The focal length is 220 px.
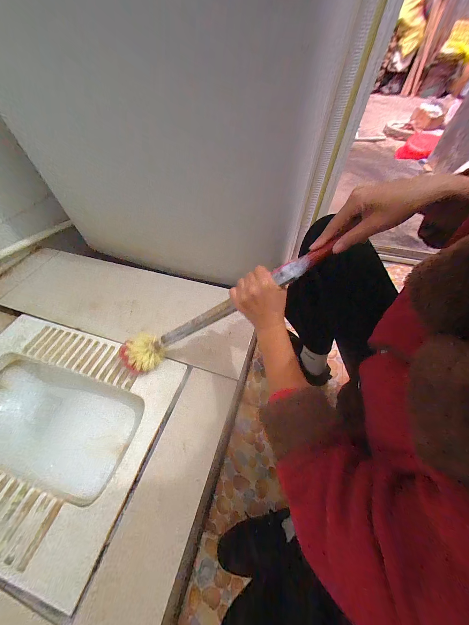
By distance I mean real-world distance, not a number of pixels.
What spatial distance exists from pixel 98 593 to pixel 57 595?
6.3 cm

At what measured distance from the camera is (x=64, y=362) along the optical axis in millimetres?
548

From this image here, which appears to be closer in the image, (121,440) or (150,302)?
(121,440)

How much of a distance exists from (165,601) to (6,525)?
0.299 metres

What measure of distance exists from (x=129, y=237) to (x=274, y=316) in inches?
22.65

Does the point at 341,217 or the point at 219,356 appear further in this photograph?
the point at 219,356

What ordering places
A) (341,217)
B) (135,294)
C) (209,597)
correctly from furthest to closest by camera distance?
(135,294), (209,597), (341,217)

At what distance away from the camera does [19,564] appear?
34.7 centimetres

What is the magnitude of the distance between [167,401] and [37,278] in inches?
25.97

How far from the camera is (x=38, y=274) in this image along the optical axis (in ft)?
2.468

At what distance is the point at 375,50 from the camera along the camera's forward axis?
1.824 ft

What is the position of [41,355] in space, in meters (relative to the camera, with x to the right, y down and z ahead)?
(-0.500, 0.111, 0.561)

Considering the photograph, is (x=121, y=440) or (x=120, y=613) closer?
(x=120, y=613)

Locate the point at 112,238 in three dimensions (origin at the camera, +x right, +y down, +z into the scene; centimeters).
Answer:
(-40.1, -24.5, 71.3)

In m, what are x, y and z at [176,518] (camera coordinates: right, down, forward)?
(-0.101, 0.359, 0.378)

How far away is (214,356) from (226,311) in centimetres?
18.6

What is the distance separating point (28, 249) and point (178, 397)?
852 mm

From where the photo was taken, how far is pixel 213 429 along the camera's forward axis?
1.506ft

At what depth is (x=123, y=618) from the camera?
0.314 metres

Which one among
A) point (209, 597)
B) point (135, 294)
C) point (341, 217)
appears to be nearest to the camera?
point (341, 217)

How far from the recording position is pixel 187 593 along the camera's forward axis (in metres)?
0.446

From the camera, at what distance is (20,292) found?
70.3 centimetres

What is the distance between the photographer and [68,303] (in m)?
0.676
